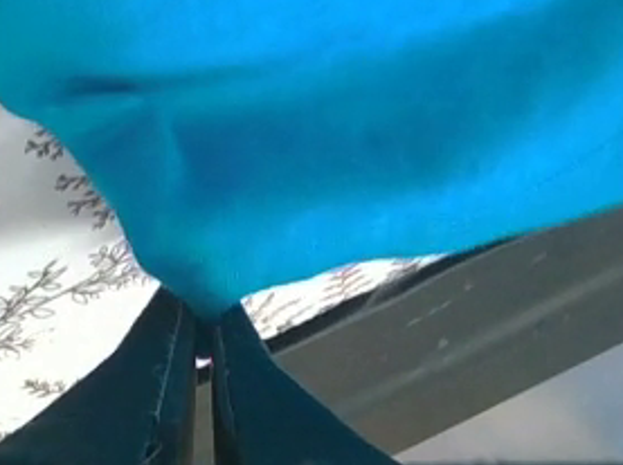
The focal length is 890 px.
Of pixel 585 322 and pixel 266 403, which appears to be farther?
pixel 585 322

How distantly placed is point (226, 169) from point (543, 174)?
0.064m

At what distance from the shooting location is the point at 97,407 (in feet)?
0.294

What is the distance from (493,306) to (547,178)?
0.103m

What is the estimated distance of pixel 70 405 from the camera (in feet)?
0.296

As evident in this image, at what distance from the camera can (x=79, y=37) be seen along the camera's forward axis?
119mm

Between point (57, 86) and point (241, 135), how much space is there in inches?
1.36

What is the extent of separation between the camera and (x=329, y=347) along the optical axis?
0.246m

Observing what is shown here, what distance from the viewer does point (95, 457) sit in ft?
0.253

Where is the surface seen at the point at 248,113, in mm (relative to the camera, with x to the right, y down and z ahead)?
(-11, -20, 146)

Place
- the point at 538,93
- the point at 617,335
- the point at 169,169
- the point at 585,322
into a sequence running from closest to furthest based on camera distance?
the point at 169,169
the point at 538,93
the point at 585,322
the point at 617,335

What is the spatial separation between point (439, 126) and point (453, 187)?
0.012 m

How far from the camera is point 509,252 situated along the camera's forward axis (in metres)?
0.251

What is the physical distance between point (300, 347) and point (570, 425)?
236 mm

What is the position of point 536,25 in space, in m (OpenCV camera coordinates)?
(0.040, -0.037, 0.161)

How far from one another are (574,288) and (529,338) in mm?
27

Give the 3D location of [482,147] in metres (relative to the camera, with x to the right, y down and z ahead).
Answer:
(0.030, -0.016, 0.164)

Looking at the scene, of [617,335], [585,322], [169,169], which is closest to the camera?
[169,169]

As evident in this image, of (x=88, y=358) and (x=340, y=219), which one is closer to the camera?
(x=340, y=219)

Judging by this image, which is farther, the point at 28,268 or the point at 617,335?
the point at 617,335

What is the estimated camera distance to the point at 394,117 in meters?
0.159

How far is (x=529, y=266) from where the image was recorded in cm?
26.5

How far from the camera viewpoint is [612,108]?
171mm
